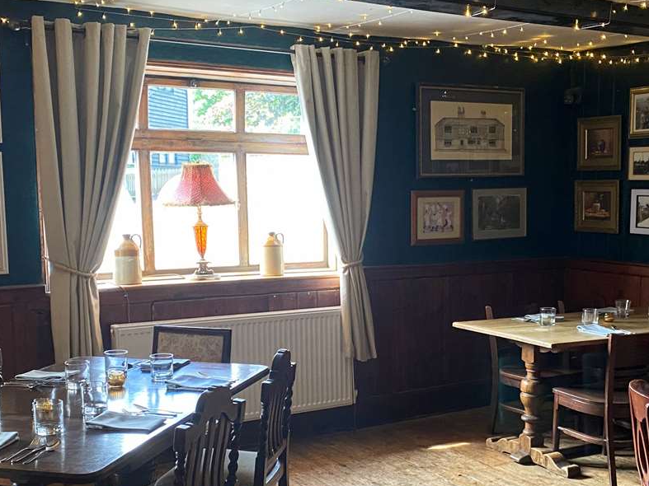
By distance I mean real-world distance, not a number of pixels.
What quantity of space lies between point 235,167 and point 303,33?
994 millimetres

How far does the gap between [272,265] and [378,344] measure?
1012 millimetres

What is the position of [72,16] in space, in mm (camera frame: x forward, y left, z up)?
(5352, 1411, 1273)

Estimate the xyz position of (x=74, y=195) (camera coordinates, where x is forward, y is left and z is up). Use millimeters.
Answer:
(5240, 1400, 258)

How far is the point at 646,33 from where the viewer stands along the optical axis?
542cm

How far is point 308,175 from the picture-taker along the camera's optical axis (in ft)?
21.1

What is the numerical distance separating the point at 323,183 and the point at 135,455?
10.7 feet

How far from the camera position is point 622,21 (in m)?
5.17

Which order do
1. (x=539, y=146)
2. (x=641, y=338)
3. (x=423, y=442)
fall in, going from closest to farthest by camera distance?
(x=641, y=338)
(x=423, y=442)
(x=539, y=146)

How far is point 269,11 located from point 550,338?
2555 millimetres

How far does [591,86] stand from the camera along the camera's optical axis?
7.00 meters

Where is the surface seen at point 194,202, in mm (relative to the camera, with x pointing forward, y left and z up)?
(5616, 790, 242)

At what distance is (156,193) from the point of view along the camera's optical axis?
586 centimetres

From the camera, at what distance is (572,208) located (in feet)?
23.7

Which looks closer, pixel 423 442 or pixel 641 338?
pixel 641 338

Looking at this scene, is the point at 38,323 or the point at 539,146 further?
the point at 539,146

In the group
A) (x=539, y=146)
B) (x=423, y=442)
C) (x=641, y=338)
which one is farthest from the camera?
(x=539, y=146)

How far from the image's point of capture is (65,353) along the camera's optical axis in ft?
17.1

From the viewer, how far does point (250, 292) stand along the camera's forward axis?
233 inches

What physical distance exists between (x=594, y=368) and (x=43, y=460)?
3.74m

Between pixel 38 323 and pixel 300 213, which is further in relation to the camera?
pixel 300 213

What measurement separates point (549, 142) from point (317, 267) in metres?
2.24

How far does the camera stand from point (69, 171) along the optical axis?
523cm
